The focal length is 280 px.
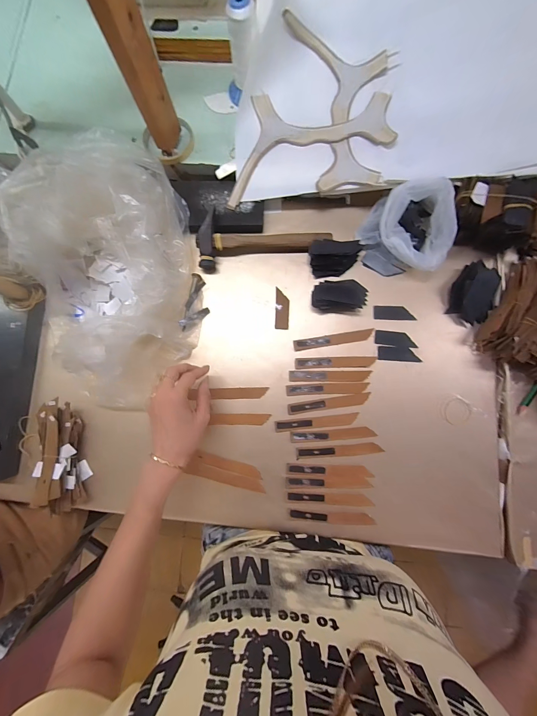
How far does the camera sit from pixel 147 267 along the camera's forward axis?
1.279ft

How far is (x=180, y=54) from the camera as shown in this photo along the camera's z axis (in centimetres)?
47.4

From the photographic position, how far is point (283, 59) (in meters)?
0.43

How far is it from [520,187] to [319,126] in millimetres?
313

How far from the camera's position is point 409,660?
0.19 m

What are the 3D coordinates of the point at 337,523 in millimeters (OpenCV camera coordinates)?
(98, 237, 401)

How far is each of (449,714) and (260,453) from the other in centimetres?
29.1

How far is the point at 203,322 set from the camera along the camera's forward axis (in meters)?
0.46

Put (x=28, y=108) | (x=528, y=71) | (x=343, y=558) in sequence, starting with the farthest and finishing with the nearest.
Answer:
1. (x=28, y=108)
2. (x=528, y=71)
3. (x=343, y=558)

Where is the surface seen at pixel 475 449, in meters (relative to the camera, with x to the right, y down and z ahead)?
(0.304, 0.135, 0.411)

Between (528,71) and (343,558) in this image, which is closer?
(343,558)

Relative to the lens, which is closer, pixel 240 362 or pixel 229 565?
pixel 229 565

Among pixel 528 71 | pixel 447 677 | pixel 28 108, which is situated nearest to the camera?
pixel 447 677

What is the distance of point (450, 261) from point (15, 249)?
25.11 inches

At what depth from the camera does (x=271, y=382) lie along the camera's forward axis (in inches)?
17.29

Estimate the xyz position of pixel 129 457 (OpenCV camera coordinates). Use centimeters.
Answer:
(-22.8, 16.3, 45.7)

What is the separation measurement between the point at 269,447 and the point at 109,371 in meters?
0.26

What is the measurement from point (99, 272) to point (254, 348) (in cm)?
27.8

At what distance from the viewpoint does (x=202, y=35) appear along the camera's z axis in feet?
1.52

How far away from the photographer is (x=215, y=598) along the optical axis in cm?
21.6

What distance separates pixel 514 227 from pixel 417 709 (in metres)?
0.51

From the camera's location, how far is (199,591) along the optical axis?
230 mm
